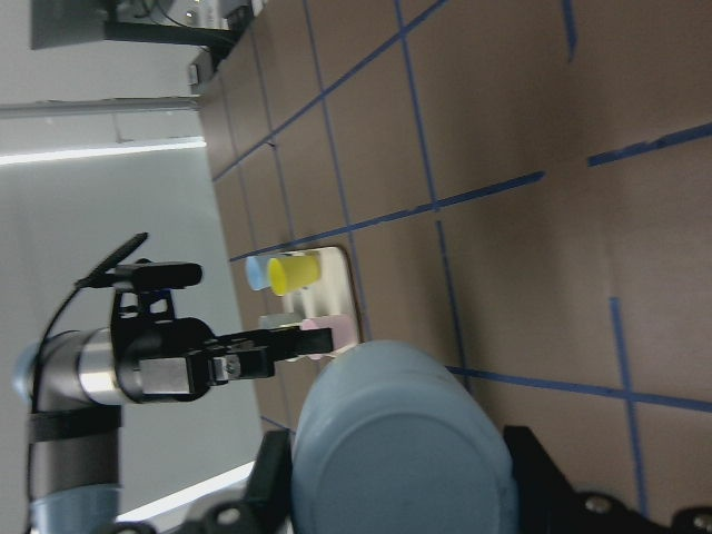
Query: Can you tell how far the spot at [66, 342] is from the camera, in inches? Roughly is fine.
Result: It's roughly 17 in from the lens.
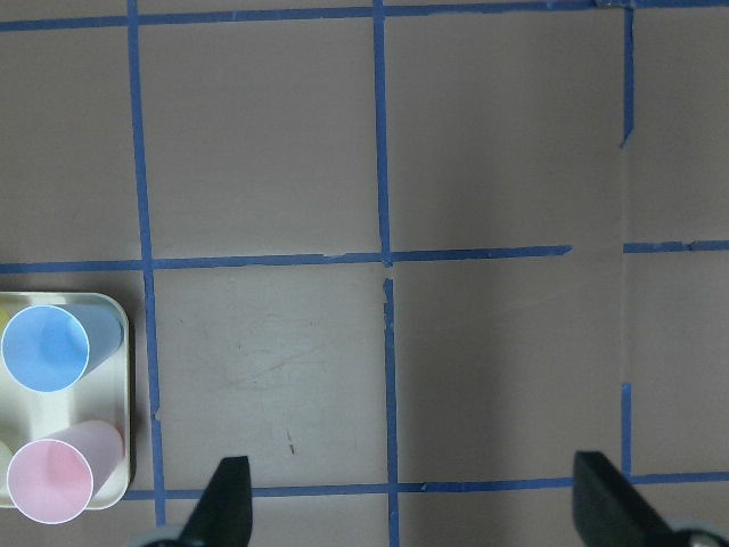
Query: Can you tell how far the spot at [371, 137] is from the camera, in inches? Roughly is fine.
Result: It's roughly 21 in from the lens.
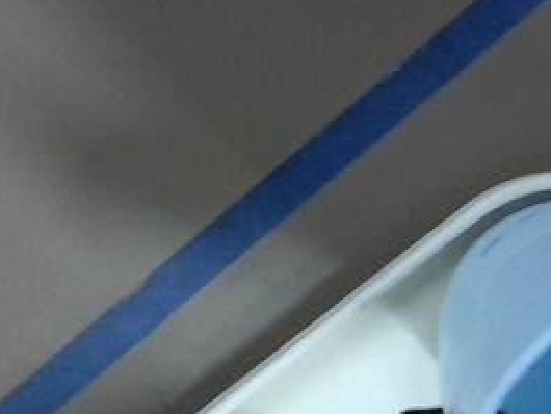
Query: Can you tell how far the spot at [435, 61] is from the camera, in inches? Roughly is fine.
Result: It's roughly 8 in from the lens.
